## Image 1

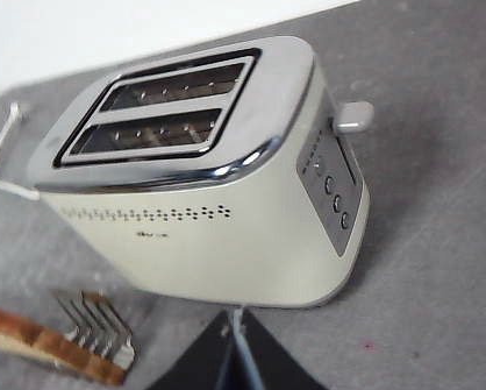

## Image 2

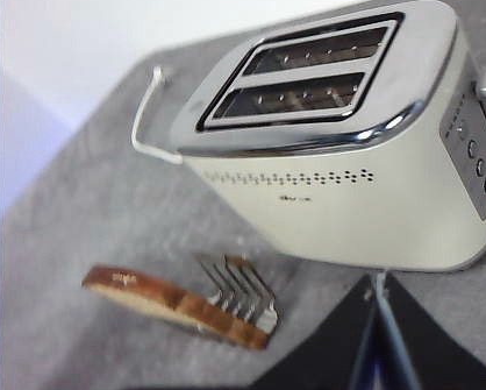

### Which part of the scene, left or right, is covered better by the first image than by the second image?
Right.

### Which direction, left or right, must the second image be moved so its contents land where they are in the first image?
Left.

